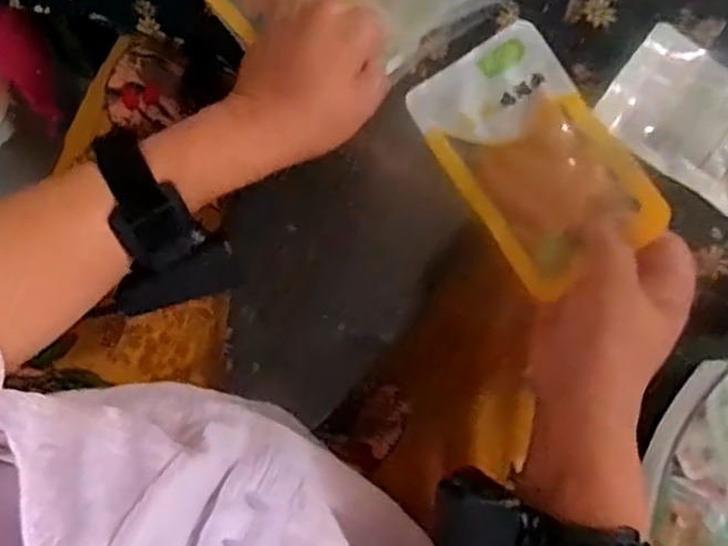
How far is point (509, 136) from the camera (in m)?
0.369
